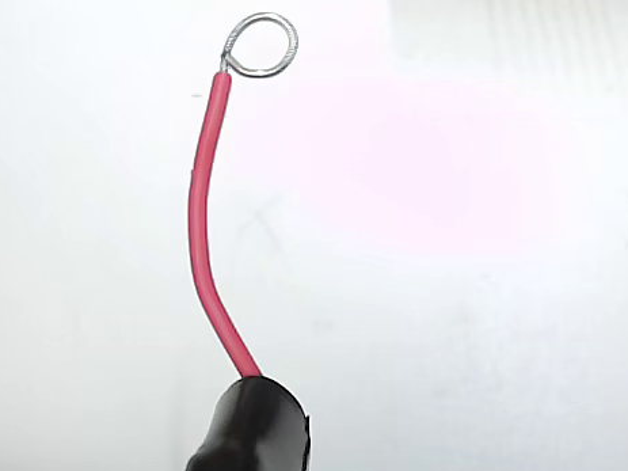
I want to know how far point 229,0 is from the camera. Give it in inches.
Approximately 11.1 inches.
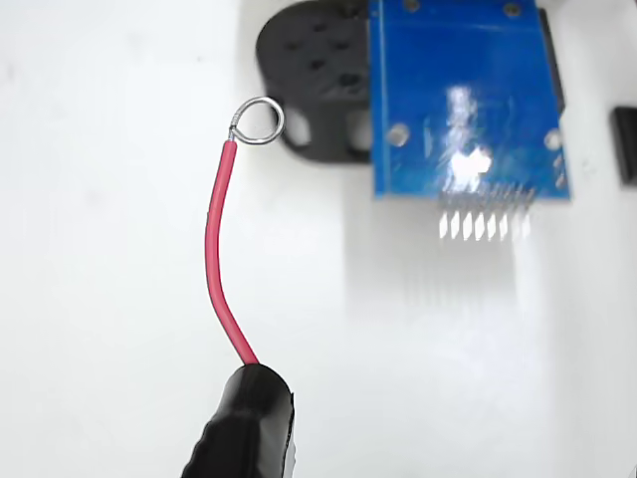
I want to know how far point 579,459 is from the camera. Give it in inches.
Approximately 12.2 inches.
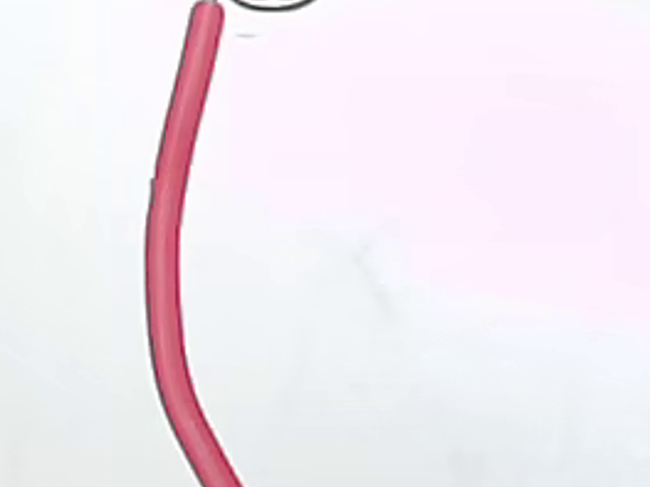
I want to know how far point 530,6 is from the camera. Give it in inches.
Approximately 10.6 inches.
